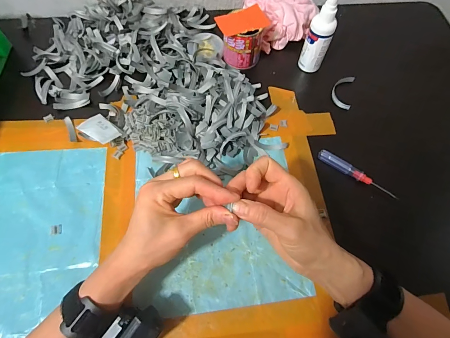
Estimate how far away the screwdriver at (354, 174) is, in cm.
41.8
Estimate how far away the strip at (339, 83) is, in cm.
49.2
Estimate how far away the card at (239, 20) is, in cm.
46.2
